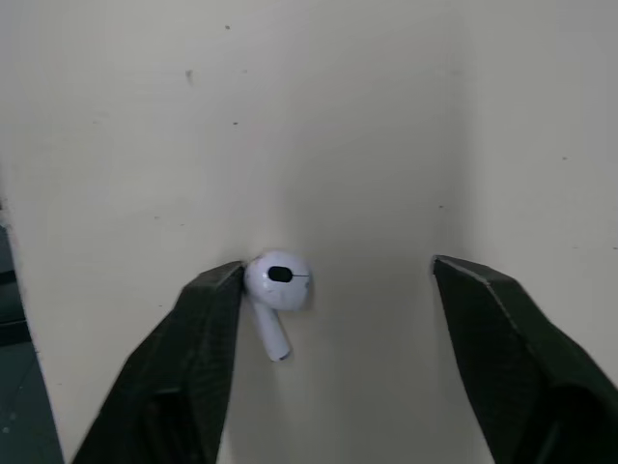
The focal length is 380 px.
What's the range from the camera to the earbud at (277, 281)?
Options: 9.8 cm | 21.0 cm | 14.4 cm
Answer: 9.8 cm
Could you estimate how far the surface at (428, 267) is from the camera?
Options: 10.6 cm | 19.5 cm | 36.0 cm | 5.7 cm
Answer: 10.6 cm
What's the distance to the surface at (30, 171) from the camera position?
Options: 9.2 cm | 4.3 cm
Answer: 9.2 cm
What's the camera depth reading for the surface at (460, 358)?
Options: 16.8 cm | 31.9 cm | 8.8 cm
Answer: 8.8 cm
